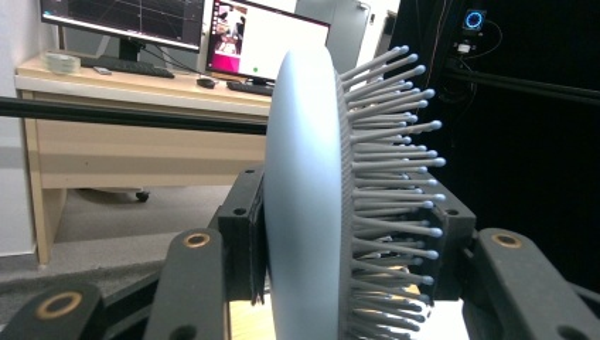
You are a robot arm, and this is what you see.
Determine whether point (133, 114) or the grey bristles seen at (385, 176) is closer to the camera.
the grey bristles seen at (385, 176)
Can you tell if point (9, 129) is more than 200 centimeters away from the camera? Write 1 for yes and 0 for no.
0
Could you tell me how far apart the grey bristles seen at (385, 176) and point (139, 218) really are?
about 172 centimeters
